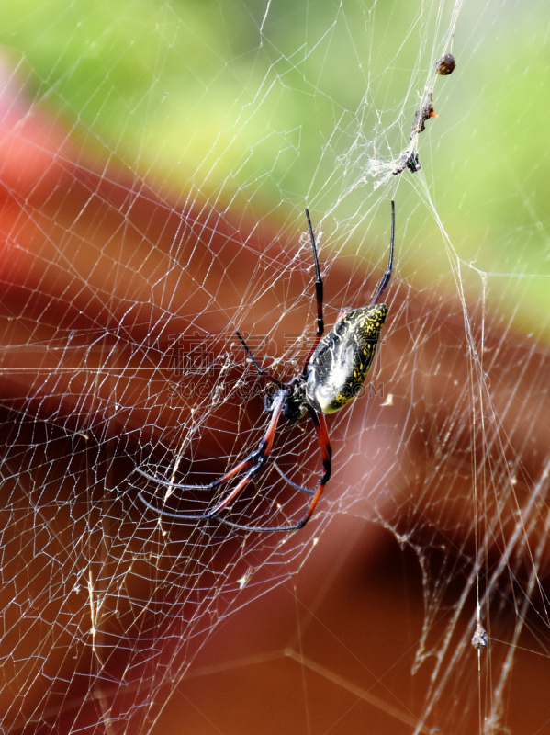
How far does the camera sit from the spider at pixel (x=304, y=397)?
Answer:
13.6 centimetres
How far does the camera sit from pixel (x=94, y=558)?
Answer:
12.6 centimetres
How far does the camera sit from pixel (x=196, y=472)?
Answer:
13.8 centimetres
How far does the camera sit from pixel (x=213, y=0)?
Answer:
14.2 centimetres
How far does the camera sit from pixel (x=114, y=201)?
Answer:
11.3 centimetres
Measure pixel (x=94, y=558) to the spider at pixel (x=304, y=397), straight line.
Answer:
5.1 centimetres
